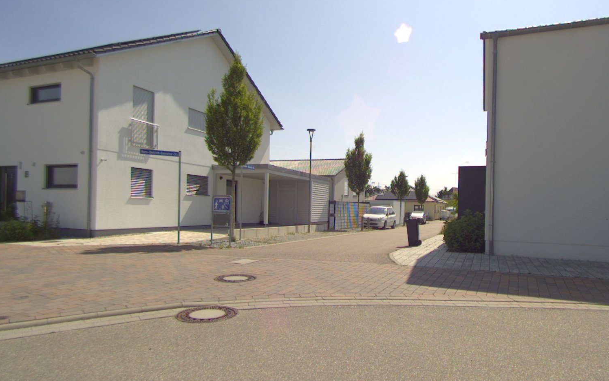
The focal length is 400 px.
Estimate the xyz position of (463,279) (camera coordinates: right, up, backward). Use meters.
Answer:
(2.98, -1.60, -7.26)

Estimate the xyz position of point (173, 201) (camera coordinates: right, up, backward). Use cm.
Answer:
(-568, -47, -1805)

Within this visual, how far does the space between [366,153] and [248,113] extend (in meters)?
15.3

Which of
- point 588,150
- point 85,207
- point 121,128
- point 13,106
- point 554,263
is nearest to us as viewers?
point 554,263

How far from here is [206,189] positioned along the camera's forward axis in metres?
20.0

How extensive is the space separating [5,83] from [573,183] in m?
20.4

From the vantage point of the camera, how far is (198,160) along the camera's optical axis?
63.9 feet

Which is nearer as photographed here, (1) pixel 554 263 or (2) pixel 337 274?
(2) pixel 337 274

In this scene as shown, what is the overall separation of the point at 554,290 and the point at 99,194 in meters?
14.3

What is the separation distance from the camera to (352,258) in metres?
9.74

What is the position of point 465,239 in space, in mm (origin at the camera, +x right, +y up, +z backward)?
(4894, -1419, -11839)

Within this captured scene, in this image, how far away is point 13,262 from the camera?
8498 mm

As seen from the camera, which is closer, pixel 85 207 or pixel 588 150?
pixel 588 150

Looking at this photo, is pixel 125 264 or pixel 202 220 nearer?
pixel 125 264

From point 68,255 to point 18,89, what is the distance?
34.5 ft

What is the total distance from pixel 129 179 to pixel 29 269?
874cm

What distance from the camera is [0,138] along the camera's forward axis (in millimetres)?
17025

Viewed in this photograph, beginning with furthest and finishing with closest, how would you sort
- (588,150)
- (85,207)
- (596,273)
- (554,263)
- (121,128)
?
(121,128) > (85,207) > (588,150) > (554,263) > (596,273)

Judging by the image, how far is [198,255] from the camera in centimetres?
1015

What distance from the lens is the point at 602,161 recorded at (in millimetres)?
9917

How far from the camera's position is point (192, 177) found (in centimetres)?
1920

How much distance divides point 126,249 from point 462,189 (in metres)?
11.4

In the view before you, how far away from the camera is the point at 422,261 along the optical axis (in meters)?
9.14
